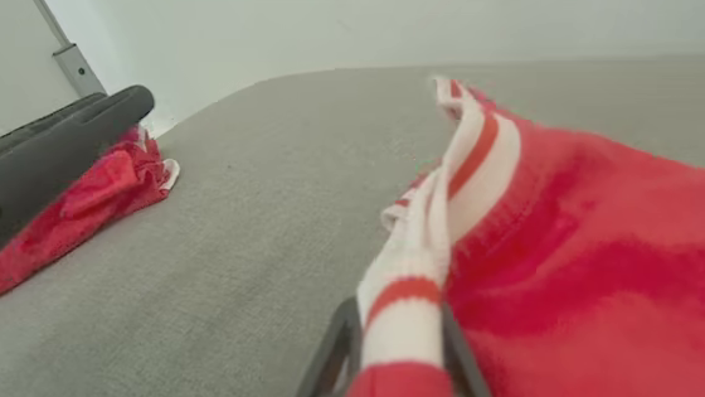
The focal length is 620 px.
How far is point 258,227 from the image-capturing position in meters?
0.332

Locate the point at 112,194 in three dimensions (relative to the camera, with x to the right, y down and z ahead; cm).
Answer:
(-15.3, -0.1, 41.6)

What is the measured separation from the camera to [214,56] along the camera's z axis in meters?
0.996

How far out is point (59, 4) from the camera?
1.094 metres

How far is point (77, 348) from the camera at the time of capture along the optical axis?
0.992 ft

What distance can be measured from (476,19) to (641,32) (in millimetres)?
174

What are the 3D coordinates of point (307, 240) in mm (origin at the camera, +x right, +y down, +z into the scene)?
(-21, 21, 307)

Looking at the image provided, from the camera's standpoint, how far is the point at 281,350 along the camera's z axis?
9.56 inches

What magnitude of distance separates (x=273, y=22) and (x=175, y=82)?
317 mm

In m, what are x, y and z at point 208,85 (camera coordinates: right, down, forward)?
(-0.233, -0.183, 1.059)

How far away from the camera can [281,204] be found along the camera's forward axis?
0.349 m

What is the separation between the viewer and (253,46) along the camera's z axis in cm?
92.6

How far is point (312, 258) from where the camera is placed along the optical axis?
0.289 metres

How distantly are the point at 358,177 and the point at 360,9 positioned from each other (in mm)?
461

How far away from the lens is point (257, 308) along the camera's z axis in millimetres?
271
